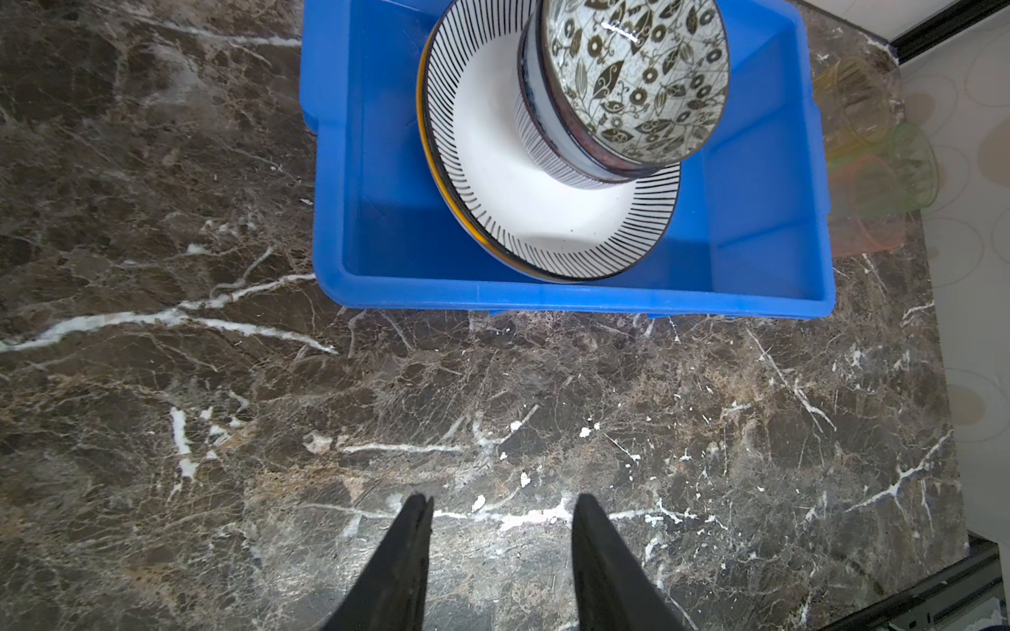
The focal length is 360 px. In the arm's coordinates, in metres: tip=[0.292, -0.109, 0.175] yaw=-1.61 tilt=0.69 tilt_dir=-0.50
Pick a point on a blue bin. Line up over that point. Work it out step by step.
Blue bin: pixel (545, 297)
Going straight down, the gripper lands at: (415, 427)
Offset right in the picture ≈ 0.052 m
Offset up in the picture ≈ 0.072 m
Picture right, in the arm's axes = (cos(yaw), sin(yaw)) = (cos(-1.61), sin(-1.61)) = (-0.039, -0.999)
Picture up, in the arm's axes = (-sin(yaw), cos(yaw)) = (0.999, -0.039)
Move = offset right × picture right + offset up × picture up = 0.052 × (-0.039, -0.999) + 0.072 × (0.999, -0.039) = (0.070, -0.055) m
Goal = tip + move = (0.292, -0.109) + (0.070, -0.055) = (0.362, -0.164) m
Length of the move = √(0.070² + (-0.055)²) = 0.089 m
Lined up to begin with (within 0.02 m)? 0.089 ≥ 0.02, so no
